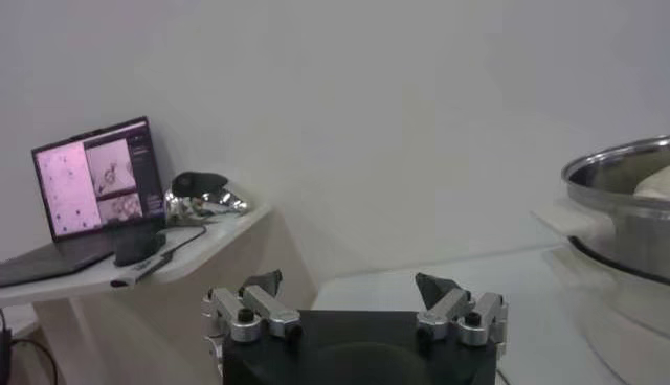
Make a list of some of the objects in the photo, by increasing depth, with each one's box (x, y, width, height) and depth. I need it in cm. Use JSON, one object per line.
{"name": "white electric cooker", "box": [535, 200, 135, 185], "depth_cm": 33.3}
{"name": "silver metal pot", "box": [562, 136, 108, 149], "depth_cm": 44.3}
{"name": "black computer mouse", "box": [172, 172, 56, 26], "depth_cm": 77.7}
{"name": "black laptop", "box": [0, 117, 164, 170], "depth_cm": 89.0}

